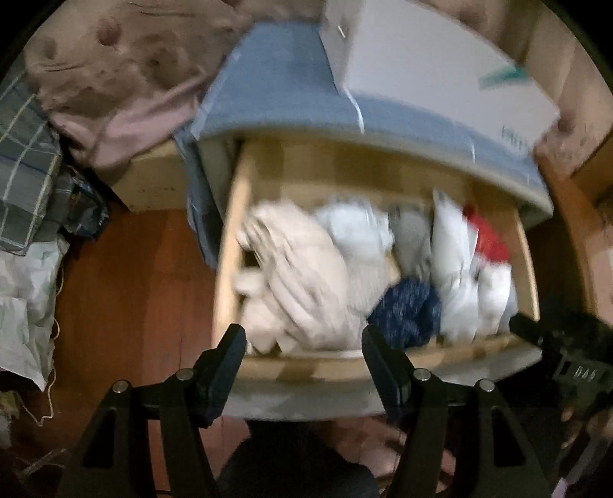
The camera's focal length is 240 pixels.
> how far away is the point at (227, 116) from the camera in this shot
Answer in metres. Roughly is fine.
0.15
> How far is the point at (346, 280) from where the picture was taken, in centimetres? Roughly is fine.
20
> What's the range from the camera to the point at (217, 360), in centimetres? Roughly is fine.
8
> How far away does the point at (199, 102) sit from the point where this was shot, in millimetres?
413
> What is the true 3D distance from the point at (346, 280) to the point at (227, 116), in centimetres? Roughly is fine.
16
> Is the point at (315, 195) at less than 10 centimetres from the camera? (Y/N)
N.
